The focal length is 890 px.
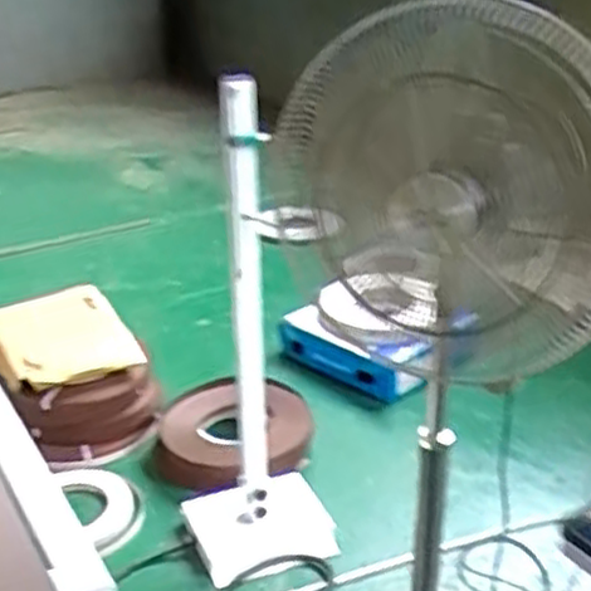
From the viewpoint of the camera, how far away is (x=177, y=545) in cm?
198.4

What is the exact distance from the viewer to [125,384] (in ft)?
7.278

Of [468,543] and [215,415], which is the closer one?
[468,543]

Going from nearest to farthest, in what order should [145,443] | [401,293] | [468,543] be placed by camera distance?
[468,543] → [145,443] → [401,293]

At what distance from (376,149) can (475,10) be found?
0.747 feet

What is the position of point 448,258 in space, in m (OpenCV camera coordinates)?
(0.204, -0.049, 1.187)

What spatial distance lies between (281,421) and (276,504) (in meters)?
0.232

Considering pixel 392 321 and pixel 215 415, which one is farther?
pixel 392 321

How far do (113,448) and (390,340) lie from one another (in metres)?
1.016

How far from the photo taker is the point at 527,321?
1185mm

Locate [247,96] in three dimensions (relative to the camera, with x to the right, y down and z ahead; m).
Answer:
(-0.098, -0.407, 1.856)

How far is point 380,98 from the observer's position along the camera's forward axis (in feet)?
4.028

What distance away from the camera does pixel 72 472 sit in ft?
6.848

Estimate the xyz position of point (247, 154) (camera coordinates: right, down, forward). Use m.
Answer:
(-0.096, -0.281, 1.802)

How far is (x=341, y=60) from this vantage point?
50.01 inches

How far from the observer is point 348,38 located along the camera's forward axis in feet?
4.100

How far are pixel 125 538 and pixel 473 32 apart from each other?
133.8 centimetres

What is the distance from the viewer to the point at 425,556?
1.610 m

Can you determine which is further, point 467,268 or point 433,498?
point 433,498

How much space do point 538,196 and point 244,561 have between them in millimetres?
1146

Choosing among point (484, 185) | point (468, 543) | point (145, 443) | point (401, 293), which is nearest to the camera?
point (484, 185)

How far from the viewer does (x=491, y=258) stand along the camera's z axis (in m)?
1.208

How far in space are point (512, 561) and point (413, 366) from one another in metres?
0.774
